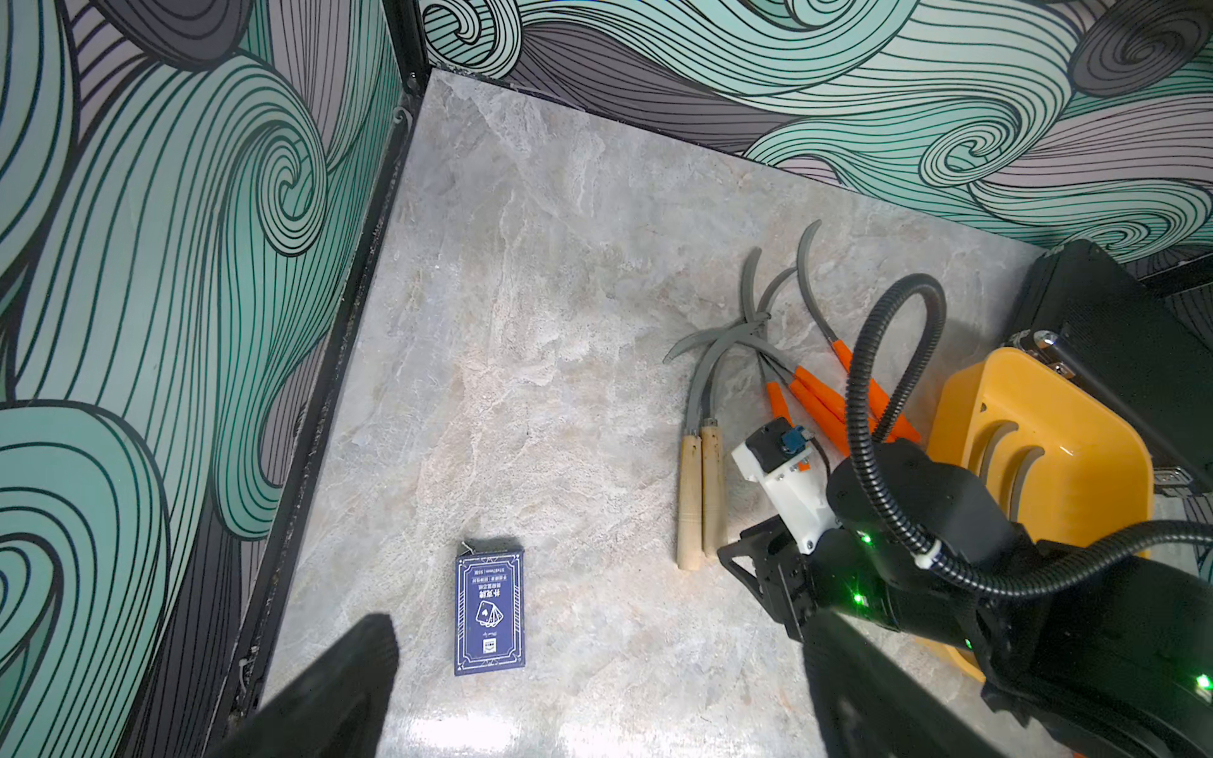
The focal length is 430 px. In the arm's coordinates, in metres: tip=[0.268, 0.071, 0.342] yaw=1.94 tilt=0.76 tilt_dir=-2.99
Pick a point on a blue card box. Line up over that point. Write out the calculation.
Blue card box: at (489, 614)
Spot straight below the gripper: (531, 538)
Gap right in the image: about -0.034 m
Gap up in the image: about -0.059 m
Image right, in the arm's axes = (cos(yaw), sin(yaw)) = (cos(1.94), sin(1.94)) = (-0.361, 0.933)
Image up, in the arm's axes = (-sin(yaw), cos(yaw)) = (-0.933, -0.361)
Move = gap right * image right + gap up * image up = -0.034 * (-0.361, 0.933) + (-0.059) * (-0.933, -0.361) = (0.067, -0.010) m
Target = tip + move = (0.268, 0.071) + (0.067, -0.010) = (0.335, 0.061) m
Distance to move = sqrt(0.067^2 + (-0.010)^2) = 0.068 m
Lined up before the move (within 0.02 m)? 0.068 >= 0.02, so no
